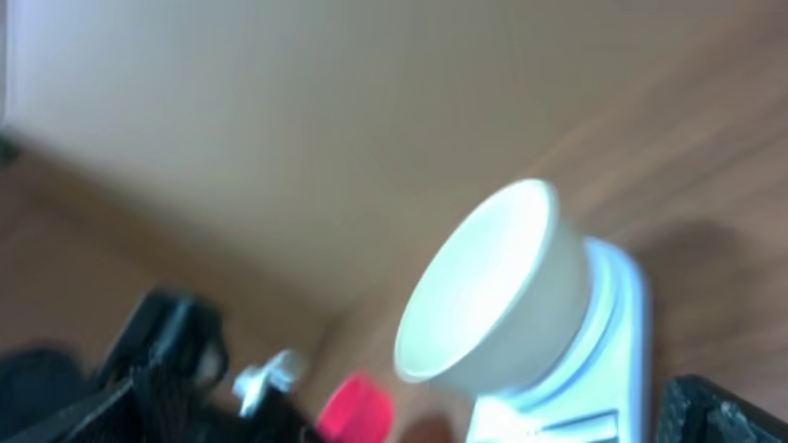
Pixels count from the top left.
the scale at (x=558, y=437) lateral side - Right
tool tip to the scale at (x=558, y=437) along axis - 6.3 in
